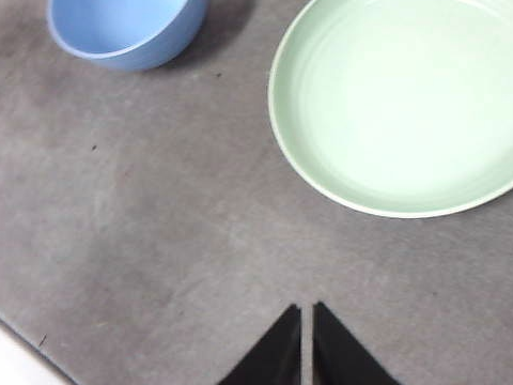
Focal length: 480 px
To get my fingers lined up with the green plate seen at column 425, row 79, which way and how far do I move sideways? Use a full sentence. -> The side offset from the fingertips to the green plate works out to 8.5cm to the right.
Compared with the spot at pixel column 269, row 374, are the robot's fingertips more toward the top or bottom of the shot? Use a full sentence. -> The robot's fingertips are closer to the top edge than the spot at pixel column 269, row 374.
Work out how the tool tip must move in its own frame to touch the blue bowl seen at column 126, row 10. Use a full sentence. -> In the end effector's own frame, reaching the blue bowl takes a move of 15.9cm to the left, 7.7cm up and 36.1cm forward.
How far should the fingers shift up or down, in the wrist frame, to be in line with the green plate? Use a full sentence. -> In the gripper frame, the vertical correction needed to align with the green plate is 3.0cm up.
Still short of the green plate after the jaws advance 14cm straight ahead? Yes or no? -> yes
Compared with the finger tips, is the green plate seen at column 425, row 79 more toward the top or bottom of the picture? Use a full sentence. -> The green plate seen at column 425, row 79 is closer to the top edge than the finger tips.
